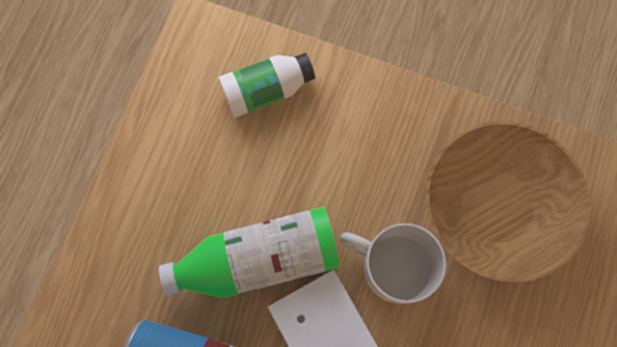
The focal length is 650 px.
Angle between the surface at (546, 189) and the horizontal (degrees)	36°
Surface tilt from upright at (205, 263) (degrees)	63°
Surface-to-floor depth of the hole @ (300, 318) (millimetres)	10mm
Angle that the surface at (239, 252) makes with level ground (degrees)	7°
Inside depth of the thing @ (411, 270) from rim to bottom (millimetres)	58mm
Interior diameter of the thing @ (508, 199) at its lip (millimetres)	154mm
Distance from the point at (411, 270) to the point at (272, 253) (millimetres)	150mm
